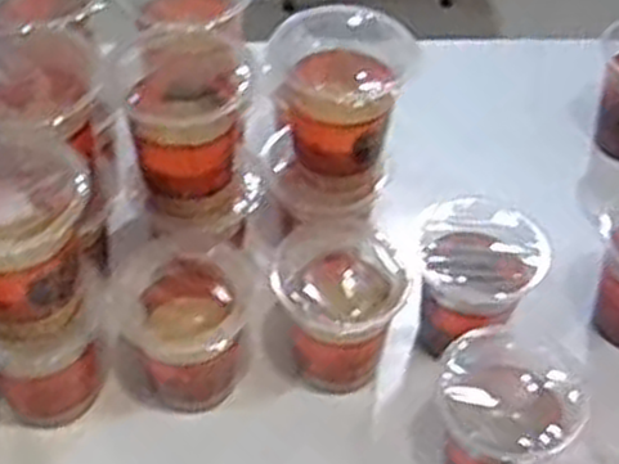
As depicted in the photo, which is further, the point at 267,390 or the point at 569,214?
the point at 569,214

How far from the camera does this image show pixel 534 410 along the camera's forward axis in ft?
1.931

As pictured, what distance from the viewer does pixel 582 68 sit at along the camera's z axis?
873 mm

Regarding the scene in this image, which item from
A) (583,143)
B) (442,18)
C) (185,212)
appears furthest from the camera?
(442,18)

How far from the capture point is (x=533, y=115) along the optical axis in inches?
33.98

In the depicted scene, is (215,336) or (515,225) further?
(515,225)

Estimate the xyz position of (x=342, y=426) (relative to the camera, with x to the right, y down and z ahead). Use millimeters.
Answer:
(23, 130, 675)

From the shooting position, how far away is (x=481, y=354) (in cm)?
63.4

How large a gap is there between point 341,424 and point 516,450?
0.142 metres

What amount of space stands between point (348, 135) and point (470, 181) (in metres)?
0.225

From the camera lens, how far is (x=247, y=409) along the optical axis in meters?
0.686

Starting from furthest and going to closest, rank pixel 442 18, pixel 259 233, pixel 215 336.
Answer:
pixel 442 18, pixel 259 233, pixel 215 336

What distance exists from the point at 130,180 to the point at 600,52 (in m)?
0.434

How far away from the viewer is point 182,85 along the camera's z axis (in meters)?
0.685

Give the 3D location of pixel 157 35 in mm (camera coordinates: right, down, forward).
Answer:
(-99, -128, 661)

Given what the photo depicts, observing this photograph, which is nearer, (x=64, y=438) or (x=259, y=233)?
(x=64, y=438)

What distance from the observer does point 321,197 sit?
697 mm

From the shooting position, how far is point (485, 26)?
244.3cm

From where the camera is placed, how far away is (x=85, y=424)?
26.80 inches

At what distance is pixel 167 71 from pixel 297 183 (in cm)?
11.6

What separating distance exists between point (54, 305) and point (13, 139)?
10.5cm

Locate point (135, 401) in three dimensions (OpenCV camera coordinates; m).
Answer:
(-0.118, 0.115, 0.689)

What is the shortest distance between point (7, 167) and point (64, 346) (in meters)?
0.128
